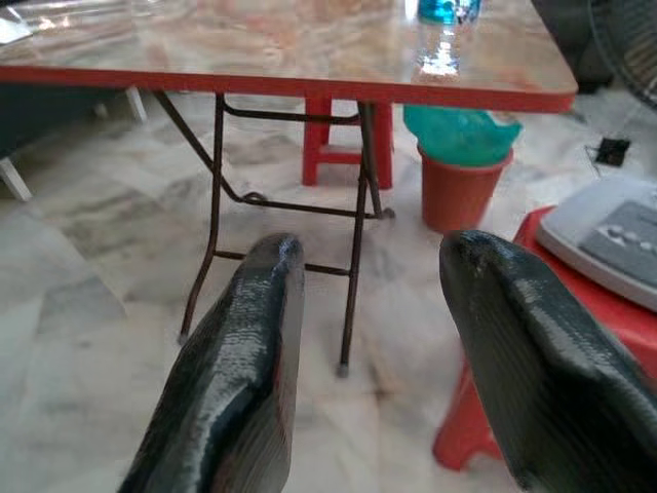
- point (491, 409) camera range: 7.7 centimeters
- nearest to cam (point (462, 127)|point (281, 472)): point (281, 472)
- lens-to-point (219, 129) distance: 102.7 centimeters
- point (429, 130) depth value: 113.5 centimeters
